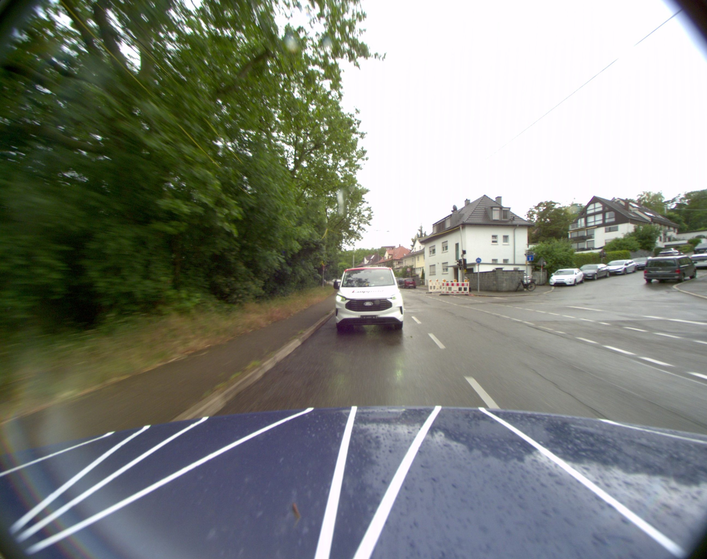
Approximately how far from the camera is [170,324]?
18.4 ft

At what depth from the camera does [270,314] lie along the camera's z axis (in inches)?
328

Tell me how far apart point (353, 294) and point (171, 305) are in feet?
14.9

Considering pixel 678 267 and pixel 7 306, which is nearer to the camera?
pixel 7 306

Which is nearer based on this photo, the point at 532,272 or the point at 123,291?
the point at 123,291

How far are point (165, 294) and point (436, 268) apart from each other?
1409 inches

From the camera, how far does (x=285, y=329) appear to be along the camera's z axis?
7536 mm

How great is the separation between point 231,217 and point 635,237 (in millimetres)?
56324

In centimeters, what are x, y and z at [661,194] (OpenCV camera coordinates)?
(9160, -2614, 7427)

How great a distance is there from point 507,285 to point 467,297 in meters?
4.14

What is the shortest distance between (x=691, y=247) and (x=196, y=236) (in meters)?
78.3

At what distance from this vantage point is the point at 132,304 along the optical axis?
536 cm

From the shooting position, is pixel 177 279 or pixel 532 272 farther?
pixel 532 272

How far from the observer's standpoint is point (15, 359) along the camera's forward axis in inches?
158

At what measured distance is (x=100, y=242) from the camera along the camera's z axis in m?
5.14

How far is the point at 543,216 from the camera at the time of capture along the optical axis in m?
71.7

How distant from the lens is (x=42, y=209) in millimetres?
3970

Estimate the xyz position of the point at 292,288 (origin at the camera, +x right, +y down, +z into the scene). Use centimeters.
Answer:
(-400, 41, 1595)

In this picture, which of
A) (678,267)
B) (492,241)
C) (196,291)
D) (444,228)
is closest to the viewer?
(196,291)

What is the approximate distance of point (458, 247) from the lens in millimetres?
31885

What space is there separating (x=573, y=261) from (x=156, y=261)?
34.5 meters

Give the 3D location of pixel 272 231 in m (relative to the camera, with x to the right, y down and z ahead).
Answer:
(-2.65, -1.63, 7.94)

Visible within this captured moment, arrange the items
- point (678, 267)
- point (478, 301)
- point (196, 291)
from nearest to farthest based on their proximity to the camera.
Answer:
1. point (196, 291)
2. point (478, 301)
3. point (678, 267)
